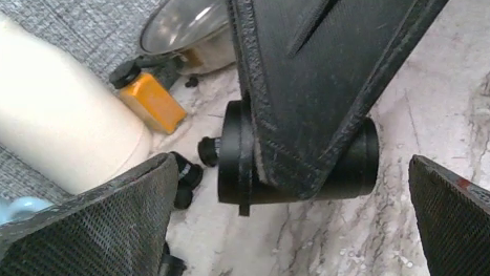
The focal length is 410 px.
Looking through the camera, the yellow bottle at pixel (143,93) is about 21 inches away.
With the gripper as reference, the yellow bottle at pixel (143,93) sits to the left.
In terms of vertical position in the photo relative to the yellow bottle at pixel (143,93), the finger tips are further down.
